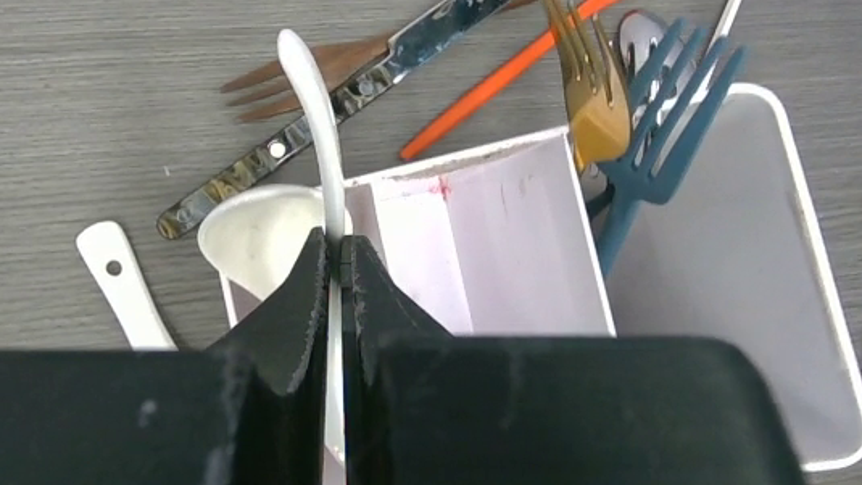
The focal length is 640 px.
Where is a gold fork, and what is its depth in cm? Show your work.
Location: (592, 70)
Endpoints: (563, 77), (619, 64)
Size in the image = √((619 - 563)² + (77 - 64)²) = 57 px
Real size ≈ 1.4 cm
Depth = focal length · real size / size in the image = 640 · 1.4 / 57 = 15.7 cm
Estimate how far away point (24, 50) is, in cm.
25.9
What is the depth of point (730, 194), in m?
0.176
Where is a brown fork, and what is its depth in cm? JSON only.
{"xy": [345, 58], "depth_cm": 27.6}
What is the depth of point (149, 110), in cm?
26.4
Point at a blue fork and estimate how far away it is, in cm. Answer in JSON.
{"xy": [638, 182], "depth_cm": 16.1}
